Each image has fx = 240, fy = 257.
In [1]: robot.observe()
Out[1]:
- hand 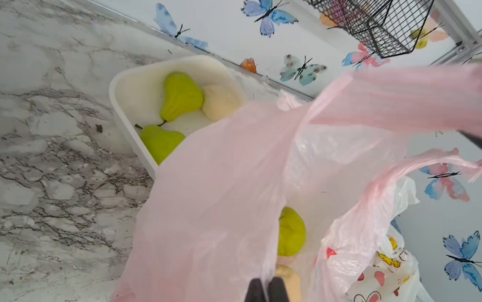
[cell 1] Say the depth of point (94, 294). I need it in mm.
326
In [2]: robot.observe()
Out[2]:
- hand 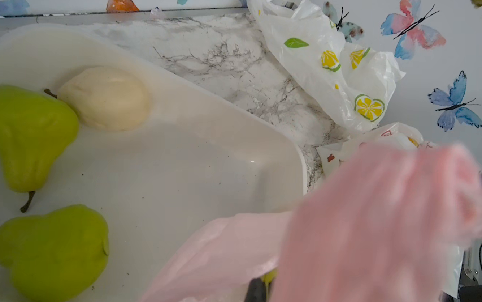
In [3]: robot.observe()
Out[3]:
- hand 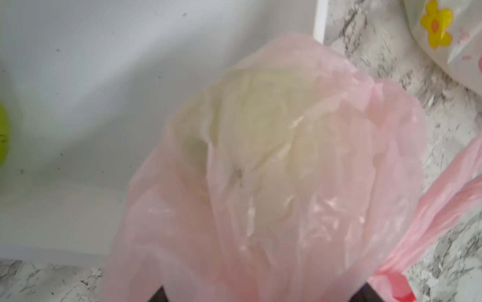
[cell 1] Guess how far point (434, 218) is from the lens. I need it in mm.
691
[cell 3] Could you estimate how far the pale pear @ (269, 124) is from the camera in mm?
77
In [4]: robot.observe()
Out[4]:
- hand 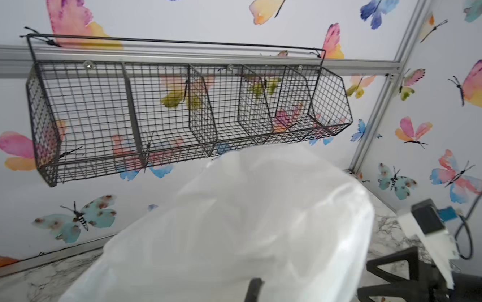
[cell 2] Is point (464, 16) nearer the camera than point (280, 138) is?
no
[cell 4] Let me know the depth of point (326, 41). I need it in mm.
605
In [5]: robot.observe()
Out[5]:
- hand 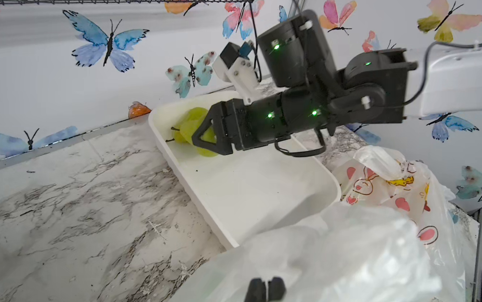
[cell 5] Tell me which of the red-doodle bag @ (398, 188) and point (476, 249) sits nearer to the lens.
red-doodle bag @ (398, 188)
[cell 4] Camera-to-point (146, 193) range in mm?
612
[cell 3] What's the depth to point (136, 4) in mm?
210
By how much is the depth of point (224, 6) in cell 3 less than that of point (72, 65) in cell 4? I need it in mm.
180
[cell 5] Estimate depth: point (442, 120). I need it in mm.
616
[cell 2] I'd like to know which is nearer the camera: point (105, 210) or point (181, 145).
point (105, 210)
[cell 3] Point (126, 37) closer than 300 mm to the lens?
yes
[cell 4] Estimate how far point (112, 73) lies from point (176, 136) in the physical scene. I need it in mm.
179
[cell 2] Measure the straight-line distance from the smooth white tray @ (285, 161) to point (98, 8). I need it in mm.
381
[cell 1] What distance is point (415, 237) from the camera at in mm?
729
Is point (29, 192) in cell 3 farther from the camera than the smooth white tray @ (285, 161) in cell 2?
no
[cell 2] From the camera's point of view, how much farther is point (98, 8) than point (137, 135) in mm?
80
